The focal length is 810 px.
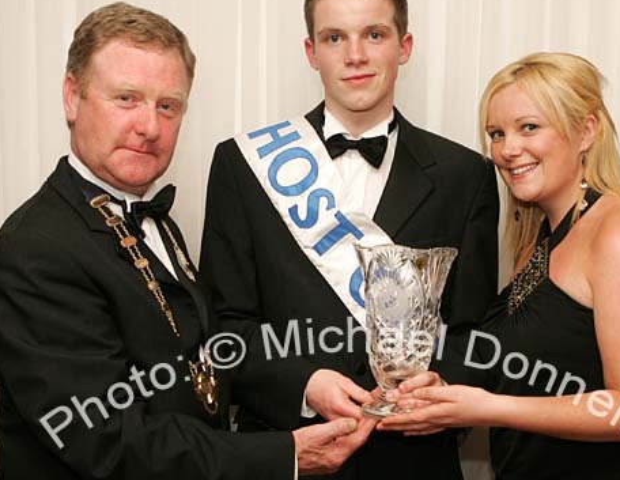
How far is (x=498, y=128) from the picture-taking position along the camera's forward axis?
182 centimetres

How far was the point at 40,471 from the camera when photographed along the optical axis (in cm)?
147

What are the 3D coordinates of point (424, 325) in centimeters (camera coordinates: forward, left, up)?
(149, -21, -16)

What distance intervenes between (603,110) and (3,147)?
5.53 ft

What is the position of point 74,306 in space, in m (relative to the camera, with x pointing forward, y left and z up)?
(1.40, 0.40, -0.11)

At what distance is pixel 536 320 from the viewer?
167 centimetres

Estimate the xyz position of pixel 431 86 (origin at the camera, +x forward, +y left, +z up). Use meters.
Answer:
(2.33, -0.35, 0.45)

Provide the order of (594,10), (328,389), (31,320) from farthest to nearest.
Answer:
1. (594,10)
2. (328,389)
3. (31,320)

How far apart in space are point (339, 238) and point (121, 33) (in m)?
0.68

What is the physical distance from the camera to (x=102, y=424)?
54.1 inches

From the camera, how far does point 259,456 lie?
1471 mm

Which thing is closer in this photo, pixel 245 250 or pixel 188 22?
pixel 245 250

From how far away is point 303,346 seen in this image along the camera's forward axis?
1832mm

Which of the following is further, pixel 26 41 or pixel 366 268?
pixel 26 41

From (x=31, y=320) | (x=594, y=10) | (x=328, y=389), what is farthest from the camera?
(x=594, y=10)

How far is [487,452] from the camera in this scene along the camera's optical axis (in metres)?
2.37

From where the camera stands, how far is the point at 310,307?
5.97ft

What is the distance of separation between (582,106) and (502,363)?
58 centimetres

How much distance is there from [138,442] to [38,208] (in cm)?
46

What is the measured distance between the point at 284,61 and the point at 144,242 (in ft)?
3.15

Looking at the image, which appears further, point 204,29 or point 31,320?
point 204,29

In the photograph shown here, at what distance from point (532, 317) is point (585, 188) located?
0.32m

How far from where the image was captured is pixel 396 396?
1525 millimetres
